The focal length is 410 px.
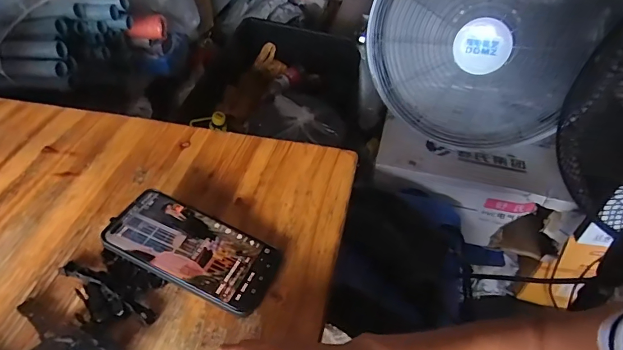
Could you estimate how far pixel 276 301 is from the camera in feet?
1.24

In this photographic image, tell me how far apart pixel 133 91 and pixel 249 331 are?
0.95m

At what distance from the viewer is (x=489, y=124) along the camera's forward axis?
1.01 meters

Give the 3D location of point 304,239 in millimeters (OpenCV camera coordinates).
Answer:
(-7, 69, 434)

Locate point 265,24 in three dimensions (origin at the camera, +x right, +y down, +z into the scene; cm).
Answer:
(-15.1, -49.8, 134.2)

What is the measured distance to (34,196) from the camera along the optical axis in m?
0.48

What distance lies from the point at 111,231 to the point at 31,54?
1.989 ft

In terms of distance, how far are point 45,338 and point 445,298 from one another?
1.818ft

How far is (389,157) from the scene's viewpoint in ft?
2.85

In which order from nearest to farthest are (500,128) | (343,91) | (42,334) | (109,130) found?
1. (42,334)
2. (109,130)
3. (500,128)
4. (343,91)

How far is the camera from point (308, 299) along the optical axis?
384 millimetres

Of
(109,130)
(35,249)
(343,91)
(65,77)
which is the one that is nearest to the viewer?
(35,249)

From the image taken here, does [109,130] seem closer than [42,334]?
No

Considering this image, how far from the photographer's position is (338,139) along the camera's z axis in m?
0.94

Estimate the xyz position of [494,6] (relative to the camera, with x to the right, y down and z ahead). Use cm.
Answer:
(36.2, -33.3, 80.1)

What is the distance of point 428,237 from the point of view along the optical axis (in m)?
0.74

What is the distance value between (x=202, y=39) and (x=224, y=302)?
1.36m

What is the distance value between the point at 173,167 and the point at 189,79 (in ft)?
2.95

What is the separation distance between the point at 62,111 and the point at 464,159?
2.490 feet

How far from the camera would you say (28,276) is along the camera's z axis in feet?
1.33

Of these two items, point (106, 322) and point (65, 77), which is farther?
point (65, 77)

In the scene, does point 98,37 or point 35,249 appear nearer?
point 35,249

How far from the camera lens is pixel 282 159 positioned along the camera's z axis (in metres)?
0.53
